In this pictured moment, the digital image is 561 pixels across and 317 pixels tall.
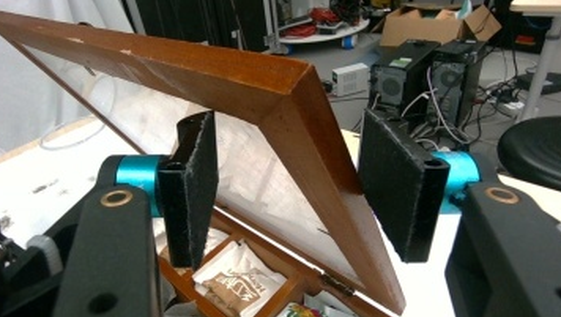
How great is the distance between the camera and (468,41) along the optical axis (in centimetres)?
163.8

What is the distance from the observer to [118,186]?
0.247 feet

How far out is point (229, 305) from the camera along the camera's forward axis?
8.85 inches

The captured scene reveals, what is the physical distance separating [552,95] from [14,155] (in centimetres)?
230.5

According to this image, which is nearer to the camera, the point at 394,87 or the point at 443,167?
the point at 443,167

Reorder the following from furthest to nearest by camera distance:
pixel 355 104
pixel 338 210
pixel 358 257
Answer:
pixel 355 104, pixel 358 257, pixel 338 210

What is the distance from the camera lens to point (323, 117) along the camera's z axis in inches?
3.31

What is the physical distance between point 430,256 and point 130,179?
284 millimetres

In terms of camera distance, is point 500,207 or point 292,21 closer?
point 500,207

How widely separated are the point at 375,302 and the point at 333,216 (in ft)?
0.40

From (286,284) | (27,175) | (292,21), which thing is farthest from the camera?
(292,21)

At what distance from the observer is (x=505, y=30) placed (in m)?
2.41

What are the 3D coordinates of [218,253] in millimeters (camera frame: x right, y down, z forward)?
(-47, 71, 257)

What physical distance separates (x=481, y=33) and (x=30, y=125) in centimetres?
260.7

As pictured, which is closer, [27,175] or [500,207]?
[500,207]

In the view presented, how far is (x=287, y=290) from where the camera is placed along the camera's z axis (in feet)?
0.74

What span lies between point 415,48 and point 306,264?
5.454 ft

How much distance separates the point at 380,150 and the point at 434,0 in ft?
10.81

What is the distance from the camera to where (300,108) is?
0.08 meters

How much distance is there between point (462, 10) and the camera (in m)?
2.23

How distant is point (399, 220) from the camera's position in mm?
89

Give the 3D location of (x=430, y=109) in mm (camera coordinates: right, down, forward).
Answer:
(689, -225, 1611)

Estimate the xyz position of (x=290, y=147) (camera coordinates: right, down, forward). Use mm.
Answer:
(3, -3, 92)
